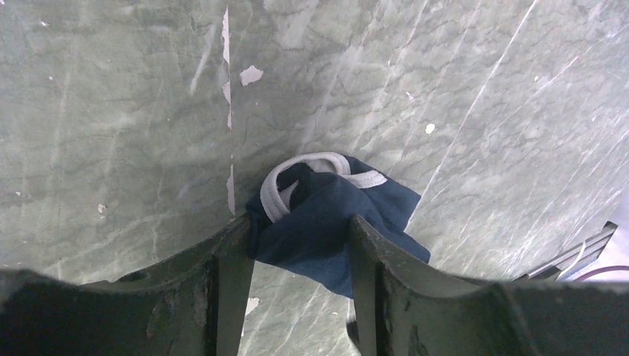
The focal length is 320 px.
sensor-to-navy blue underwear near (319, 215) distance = 13.7 cm
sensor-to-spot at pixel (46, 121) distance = 9.6 cm
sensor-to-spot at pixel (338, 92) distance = 14.3 cm
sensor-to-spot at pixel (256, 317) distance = 18.7 cm
